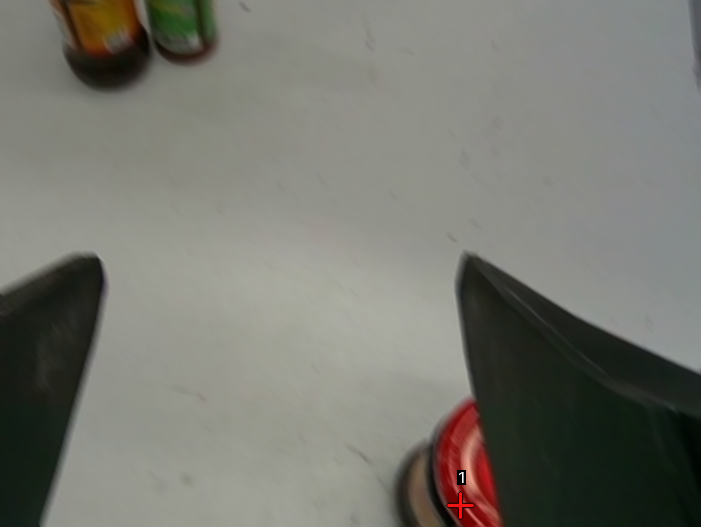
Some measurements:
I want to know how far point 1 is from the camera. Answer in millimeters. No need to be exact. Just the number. 267
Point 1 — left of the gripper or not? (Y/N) N.
